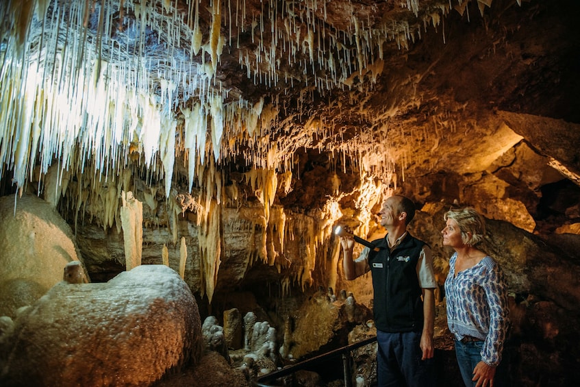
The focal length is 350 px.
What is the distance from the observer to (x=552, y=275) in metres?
6.44

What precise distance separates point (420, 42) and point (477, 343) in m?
3.71

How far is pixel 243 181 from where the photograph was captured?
27.2 feet

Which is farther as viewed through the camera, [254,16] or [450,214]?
[254,16]

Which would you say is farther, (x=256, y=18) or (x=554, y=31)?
(x=554, y=31)

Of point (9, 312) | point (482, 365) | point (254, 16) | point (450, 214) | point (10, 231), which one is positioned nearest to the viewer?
point (482, 365)

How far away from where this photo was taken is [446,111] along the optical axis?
654 cm

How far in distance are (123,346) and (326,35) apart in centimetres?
379

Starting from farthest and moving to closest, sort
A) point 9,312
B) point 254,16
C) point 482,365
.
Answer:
1. point 9,312
2. point 254,16
3. point 482,365

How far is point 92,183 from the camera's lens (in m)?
7.19

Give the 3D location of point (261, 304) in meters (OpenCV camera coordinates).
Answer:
(-0.91, 3.50, 11.11)

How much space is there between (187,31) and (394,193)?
699 centimetres

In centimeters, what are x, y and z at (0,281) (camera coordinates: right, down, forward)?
(-390, 119, 474)

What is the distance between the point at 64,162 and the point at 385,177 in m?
6.86

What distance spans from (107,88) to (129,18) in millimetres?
1372

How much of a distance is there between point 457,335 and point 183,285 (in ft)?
9.08

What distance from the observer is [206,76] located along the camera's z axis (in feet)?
15.6

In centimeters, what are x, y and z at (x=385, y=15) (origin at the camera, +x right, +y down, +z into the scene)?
(105, -195, 387)

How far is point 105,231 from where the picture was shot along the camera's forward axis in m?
7.71

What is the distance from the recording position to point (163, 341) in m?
3.19

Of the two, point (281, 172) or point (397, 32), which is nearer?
point (397, 32)

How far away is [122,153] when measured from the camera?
22.0 ft

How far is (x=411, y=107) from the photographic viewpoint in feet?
20.6
